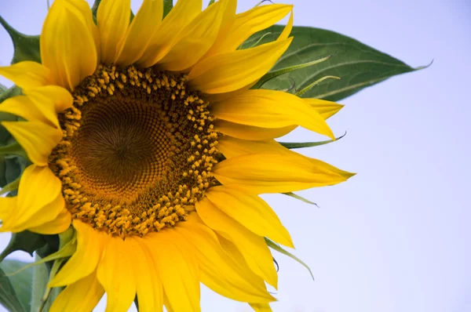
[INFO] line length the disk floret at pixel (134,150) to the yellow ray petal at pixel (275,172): 4in.
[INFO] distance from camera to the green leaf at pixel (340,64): 22in.
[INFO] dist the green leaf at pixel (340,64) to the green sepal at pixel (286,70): 4in.
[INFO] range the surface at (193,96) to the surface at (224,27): 2in.
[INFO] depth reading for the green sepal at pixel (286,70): 19in.
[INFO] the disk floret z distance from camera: 21in.
